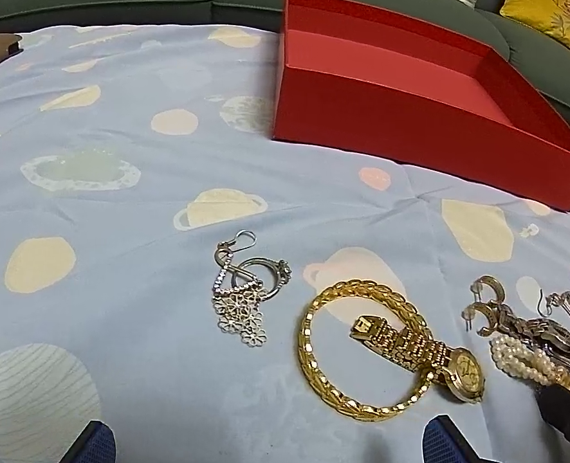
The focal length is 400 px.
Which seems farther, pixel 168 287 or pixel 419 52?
pixel 419 52

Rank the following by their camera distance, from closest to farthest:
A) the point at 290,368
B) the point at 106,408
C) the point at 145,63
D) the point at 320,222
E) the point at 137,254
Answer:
the point at 106,408 → the point at 290,368 → the point at 137,254 → the point at 320,222 → the point at 145,63

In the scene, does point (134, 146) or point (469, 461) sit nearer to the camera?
point (469, 461)

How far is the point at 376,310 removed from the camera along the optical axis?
164 mm

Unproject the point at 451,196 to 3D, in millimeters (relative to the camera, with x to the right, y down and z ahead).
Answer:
(102, -25, 232)

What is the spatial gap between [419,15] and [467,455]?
0.953 metres

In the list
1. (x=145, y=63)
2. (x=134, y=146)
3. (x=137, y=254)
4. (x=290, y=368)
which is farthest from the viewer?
(x=145, y=63)

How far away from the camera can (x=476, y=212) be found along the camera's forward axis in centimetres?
22.3

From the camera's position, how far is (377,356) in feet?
0.489

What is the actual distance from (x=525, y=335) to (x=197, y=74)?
27.9cm

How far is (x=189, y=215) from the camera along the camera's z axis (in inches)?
7.25

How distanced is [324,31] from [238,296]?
1.144 feet

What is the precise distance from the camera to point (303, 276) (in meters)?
0.169

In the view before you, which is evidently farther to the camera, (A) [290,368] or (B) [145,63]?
(B) [145,63]

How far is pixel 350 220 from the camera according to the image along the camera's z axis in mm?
200

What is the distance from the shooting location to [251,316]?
15.2 centimetres

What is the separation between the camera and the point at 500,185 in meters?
0.251

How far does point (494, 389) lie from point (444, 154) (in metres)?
0.149

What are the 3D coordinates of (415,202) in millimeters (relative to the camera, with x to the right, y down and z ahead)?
(74, -19, 220)

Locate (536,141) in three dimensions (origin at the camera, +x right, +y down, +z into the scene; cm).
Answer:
(16.1, -6.7, 22.0)

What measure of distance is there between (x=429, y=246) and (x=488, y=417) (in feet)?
0.296

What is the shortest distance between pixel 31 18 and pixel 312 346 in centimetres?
105.9

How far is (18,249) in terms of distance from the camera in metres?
0.155
